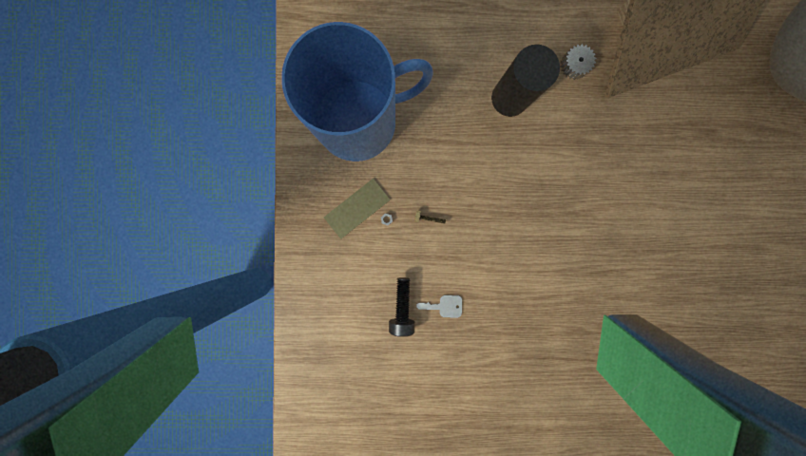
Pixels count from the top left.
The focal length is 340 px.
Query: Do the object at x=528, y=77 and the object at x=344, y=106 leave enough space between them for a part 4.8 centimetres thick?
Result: Yes
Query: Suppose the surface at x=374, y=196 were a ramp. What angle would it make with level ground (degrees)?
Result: 0 degrees
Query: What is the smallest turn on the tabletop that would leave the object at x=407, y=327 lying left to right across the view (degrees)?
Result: 88 degrees
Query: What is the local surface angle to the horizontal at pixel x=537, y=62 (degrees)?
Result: 0 degrees
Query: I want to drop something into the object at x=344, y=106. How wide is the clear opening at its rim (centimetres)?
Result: 9.1 centimetres
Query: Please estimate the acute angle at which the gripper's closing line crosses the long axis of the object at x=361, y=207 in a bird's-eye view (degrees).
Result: 38 degrees
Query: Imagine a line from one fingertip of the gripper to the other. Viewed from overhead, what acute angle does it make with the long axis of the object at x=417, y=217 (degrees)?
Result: 11 degrees
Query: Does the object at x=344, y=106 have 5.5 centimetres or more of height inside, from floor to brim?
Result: Yes
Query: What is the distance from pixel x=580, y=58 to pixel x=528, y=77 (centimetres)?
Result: 12.1 centimetres
